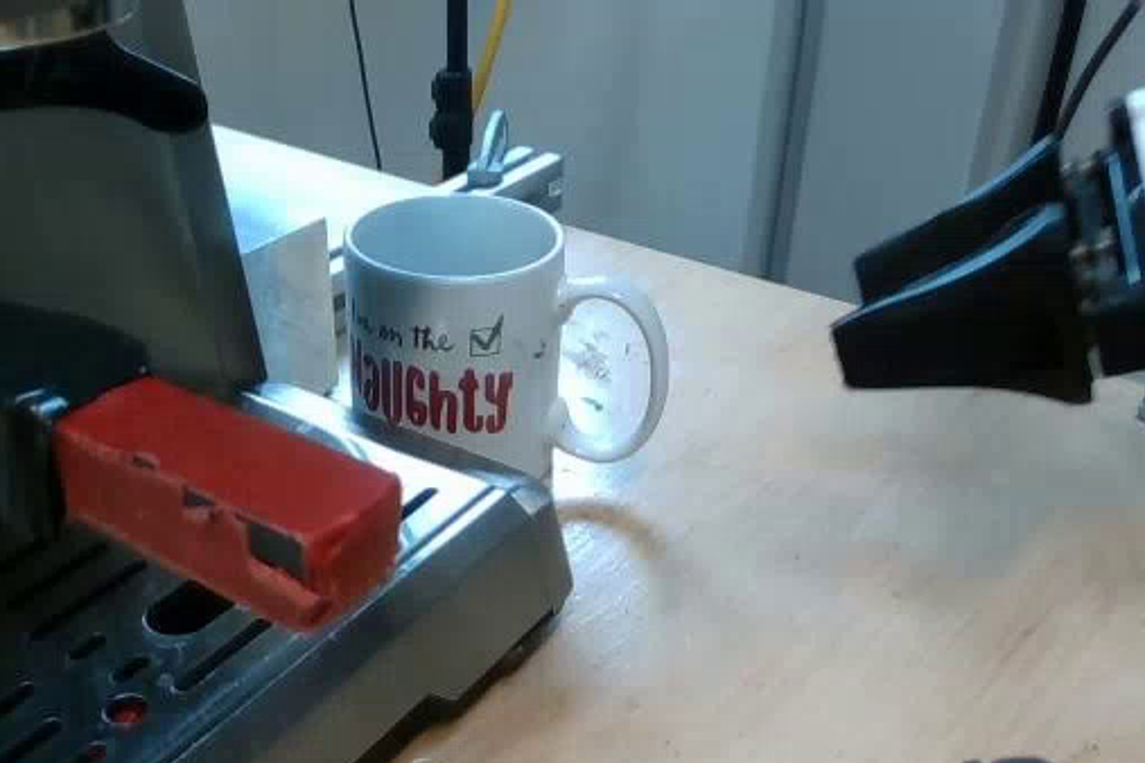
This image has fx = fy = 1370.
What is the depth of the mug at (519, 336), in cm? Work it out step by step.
Real size ~ 11.5 cm
Endpoints: (351, 336), (665, 336)
Size in pixels = 665 - 351 = 314 px
Distance from the camera = focal length * real size / size in pixels = 1370 * 11.5 / 314 = 50.2 cm
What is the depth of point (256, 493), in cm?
17.5
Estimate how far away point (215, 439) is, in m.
0.185
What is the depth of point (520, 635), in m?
0.436
